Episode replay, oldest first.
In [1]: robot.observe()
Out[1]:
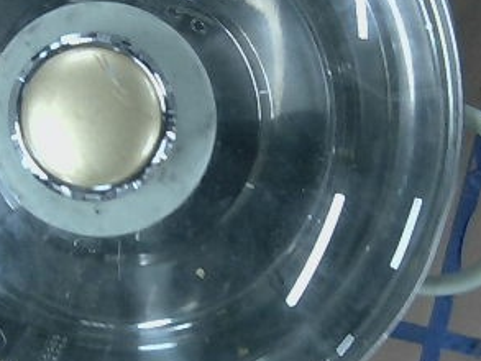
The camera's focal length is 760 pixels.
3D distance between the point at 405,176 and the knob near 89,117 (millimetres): 127
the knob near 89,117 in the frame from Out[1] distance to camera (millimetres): 199
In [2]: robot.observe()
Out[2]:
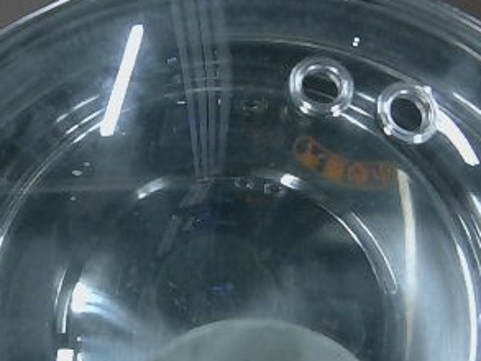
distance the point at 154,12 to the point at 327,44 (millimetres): 49
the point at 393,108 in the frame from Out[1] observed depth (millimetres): 282
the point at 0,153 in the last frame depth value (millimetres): 216
